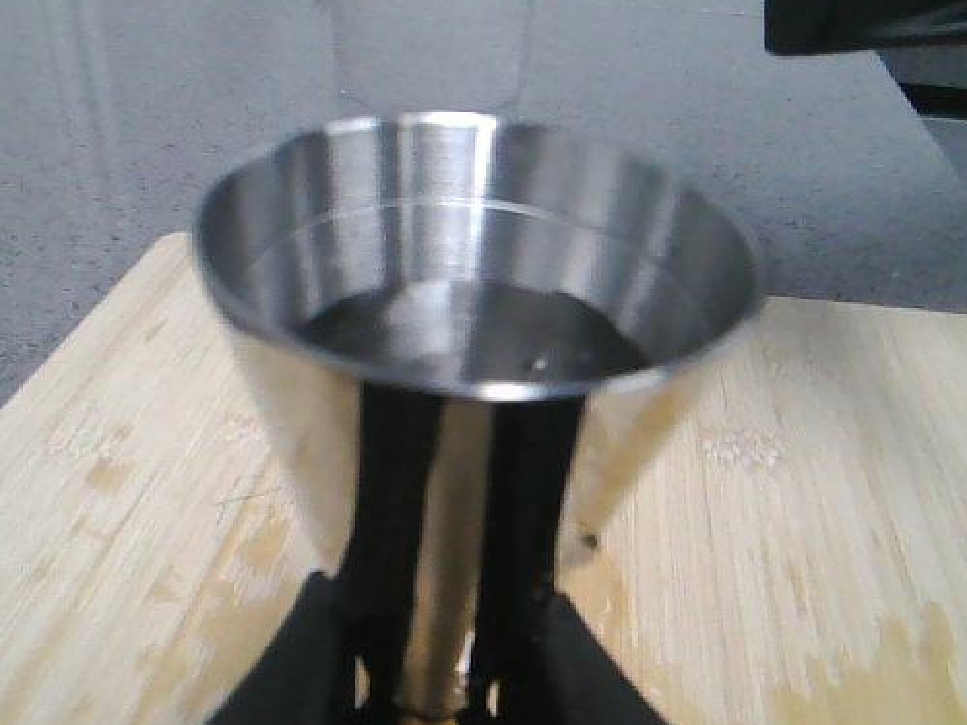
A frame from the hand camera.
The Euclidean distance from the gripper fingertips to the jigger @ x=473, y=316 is 41 millimeters.
